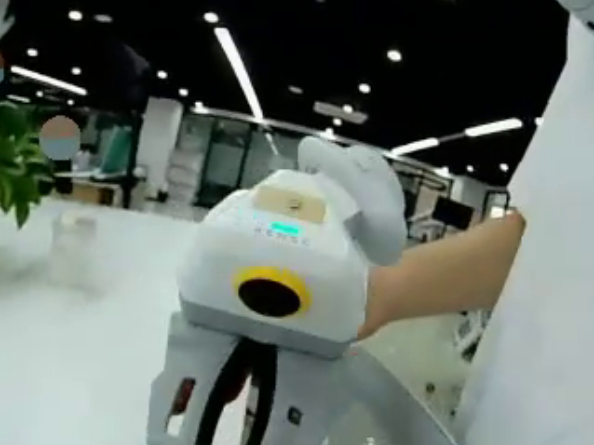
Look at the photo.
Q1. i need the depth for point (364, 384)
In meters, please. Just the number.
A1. 0.306

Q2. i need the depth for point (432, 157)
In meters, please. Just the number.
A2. 5.428

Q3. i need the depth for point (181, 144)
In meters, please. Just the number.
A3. 4.900

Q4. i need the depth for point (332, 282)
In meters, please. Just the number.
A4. 0.127

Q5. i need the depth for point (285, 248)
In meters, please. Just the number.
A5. 0.123

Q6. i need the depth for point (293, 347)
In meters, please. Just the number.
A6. 0.160

